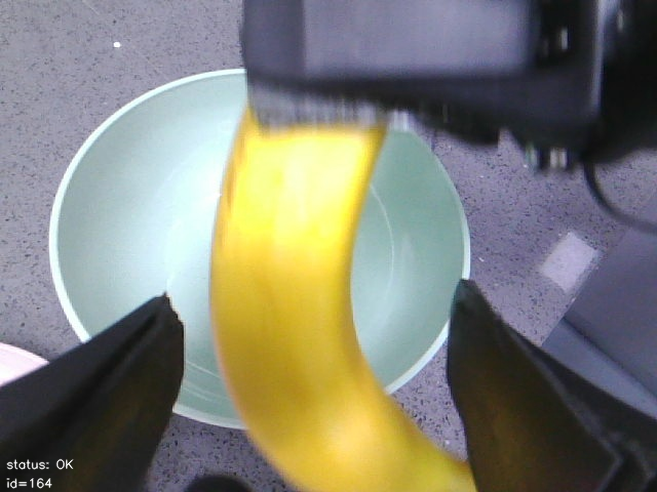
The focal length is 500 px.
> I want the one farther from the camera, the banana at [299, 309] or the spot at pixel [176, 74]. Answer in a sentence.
Between the banana at [299, 309] and the spot at pixel [176, 74], the greater distance from the camera belongs to the spot at pixel [176, 74].
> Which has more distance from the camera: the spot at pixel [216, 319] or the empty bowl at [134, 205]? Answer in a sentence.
Comparing the empty bowl at [134, 205] with the spot at pixel [216, 319], the object at greater depth is the empty bowl at [134, 205].
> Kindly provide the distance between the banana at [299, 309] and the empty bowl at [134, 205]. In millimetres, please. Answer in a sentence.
The distance of the banana at [299, 309] from the empty bowl at [134, 205] is about 195 mm.
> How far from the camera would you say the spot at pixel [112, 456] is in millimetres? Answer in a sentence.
From the lens, the spot at pixel [112, 456] is about 85 mm away.
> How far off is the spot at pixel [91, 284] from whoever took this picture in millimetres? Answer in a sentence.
Along the camera's viewing axis, the spot at pixel [91, 284] is 233 mm out.
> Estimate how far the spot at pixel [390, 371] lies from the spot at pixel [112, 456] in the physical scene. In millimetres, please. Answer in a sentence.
A straight line from the spot at pixel [112, 456] to the spot at pixel [390, 371] would be 149 mm long.
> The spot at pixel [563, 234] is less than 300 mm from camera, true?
Nope
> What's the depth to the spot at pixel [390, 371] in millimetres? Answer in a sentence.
Along the camera's viewing axis, the spot at pixel [390, 371] is 218 mm out.
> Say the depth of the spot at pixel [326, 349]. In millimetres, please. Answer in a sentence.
The spot at pixel [326, 349] is at a depth of 125 mm.
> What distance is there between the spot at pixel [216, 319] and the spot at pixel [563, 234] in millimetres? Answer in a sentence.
The distance of the spot at pixel [216, 319] from the spot at pixel [563, 234] is about 333 mm.
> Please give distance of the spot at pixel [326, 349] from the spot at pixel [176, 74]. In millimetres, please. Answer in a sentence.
Taking depth into account, the spot at pixel [326, 349] and the spot at pixel [176, 74] are 350 mm apart.
